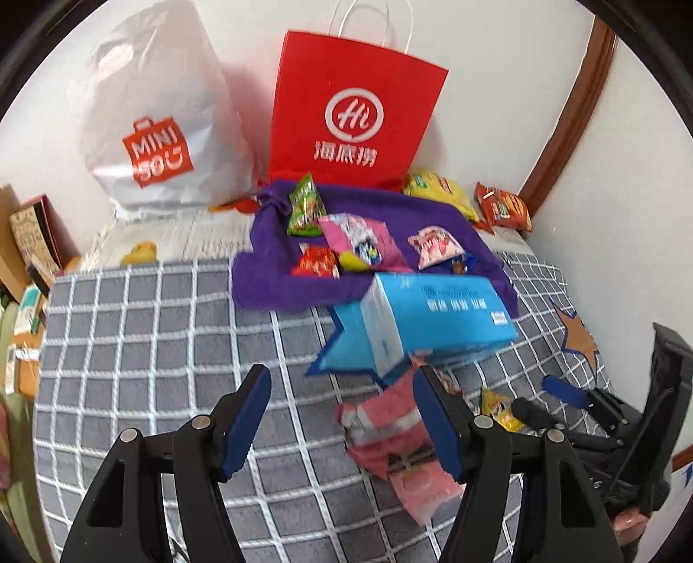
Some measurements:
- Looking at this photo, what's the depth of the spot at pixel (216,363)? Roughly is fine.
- Close to 22 cm.
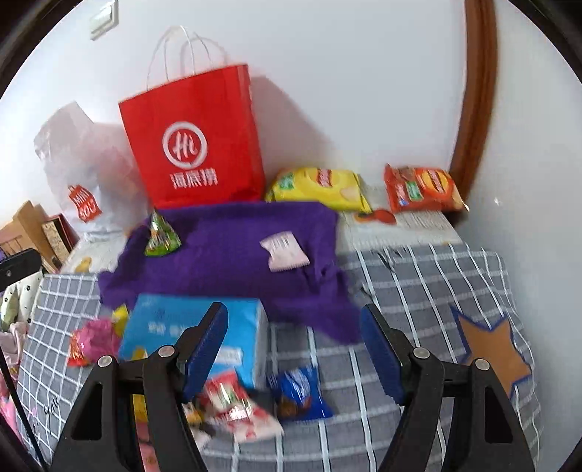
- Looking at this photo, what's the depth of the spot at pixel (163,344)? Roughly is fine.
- Close to 18 cm.
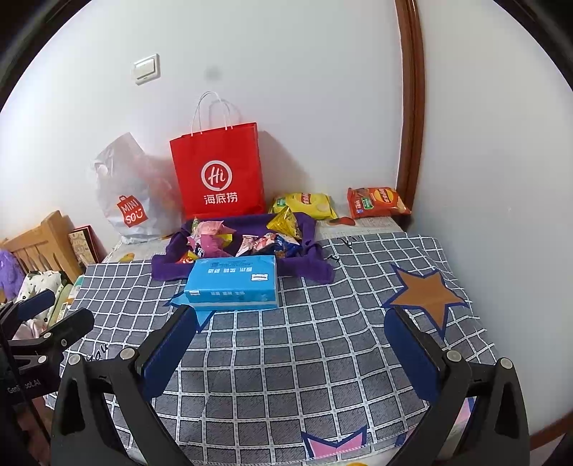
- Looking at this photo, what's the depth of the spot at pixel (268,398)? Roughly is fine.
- Close to 24 cm.
